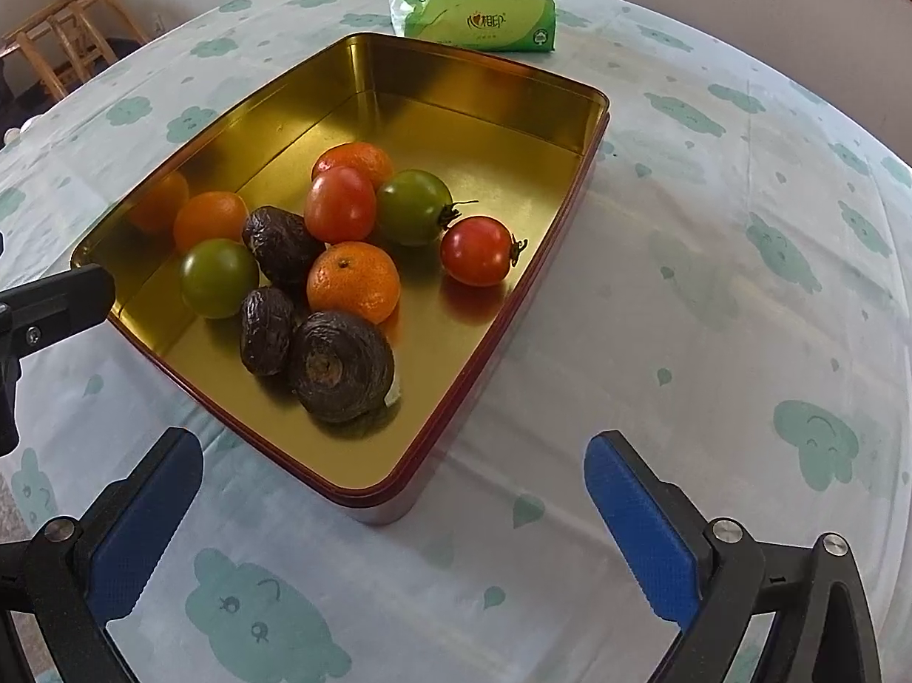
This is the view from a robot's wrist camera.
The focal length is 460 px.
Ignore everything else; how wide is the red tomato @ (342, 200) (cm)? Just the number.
3.1
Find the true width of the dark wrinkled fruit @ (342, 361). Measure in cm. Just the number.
3.9
